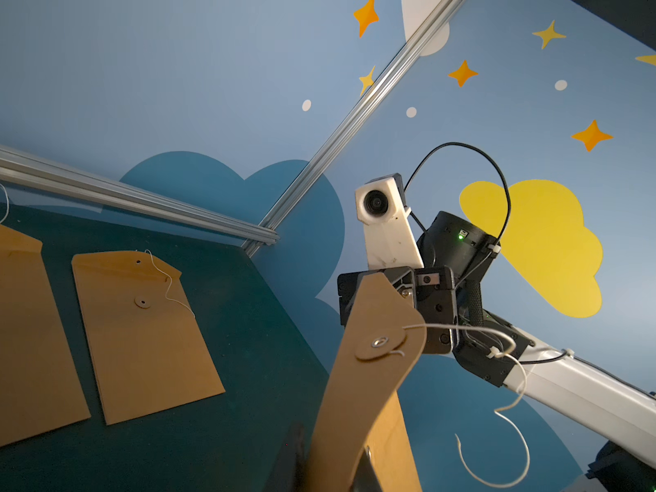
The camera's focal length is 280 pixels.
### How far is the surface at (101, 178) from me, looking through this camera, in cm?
The camera is 43.3 cm from the surface at (101, 178).

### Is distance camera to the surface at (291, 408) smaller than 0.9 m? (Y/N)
Y

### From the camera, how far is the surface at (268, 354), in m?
It's 0.565 m away.

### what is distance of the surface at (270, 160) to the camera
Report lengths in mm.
I'd say 685 mm.

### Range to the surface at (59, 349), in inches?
I'd say 11.8 in.

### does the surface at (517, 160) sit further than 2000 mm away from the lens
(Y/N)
N

